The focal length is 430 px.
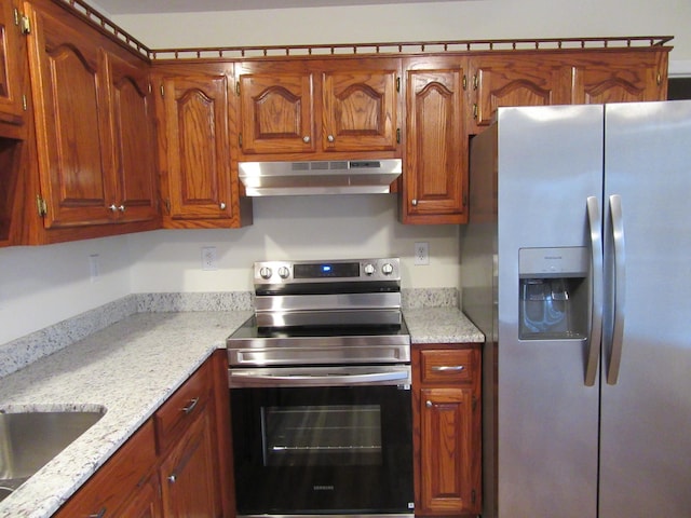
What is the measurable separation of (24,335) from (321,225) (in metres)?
1.40

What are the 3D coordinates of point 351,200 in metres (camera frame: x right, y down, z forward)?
(0.03, -0.32, 2.37)

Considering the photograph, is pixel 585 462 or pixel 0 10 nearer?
pixel 0 10

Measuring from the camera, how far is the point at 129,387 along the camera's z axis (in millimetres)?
1352

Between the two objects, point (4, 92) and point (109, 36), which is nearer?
point (4, 92)

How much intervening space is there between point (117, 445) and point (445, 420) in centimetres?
131

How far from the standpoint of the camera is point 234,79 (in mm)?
2014

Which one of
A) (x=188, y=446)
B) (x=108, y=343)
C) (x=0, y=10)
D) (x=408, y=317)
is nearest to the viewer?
(x=0, y=10)

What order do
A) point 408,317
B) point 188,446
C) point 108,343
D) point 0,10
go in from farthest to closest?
1. point 408,317
2. point 108,343
3. point 188,446
4. point 0,10

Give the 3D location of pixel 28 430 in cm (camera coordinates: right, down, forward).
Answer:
(-92, 50, 126)

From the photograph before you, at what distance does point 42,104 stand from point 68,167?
20 cm

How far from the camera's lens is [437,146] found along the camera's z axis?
2010 mm

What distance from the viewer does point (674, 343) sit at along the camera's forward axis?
161 centimetres

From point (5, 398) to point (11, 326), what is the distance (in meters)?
0.36

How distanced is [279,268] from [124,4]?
1.55m

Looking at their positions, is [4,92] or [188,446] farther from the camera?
[188,446]

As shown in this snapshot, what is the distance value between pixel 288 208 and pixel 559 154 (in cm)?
136

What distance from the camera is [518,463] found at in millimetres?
1699

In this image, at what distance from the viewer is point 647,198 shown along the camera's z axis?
5.16 feet

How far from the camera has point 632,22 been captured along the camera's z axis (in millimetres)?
2238

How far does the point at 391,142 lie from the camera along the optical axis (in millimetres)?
2012

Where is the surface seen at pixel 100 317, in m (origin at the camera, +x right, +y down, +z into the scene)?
(-1.17, 0.28, 2.08)

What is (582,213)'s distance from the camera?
1.59 m
